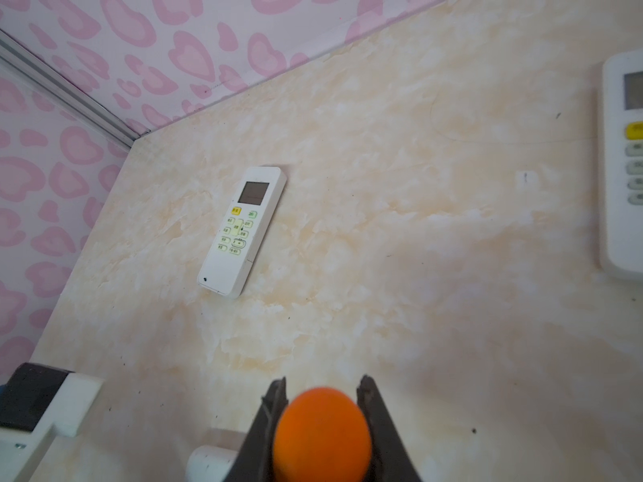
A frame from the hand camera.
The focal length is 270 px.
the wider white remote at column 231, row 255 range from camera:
26.1 cm
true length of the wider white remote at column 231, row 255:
13.0 cm
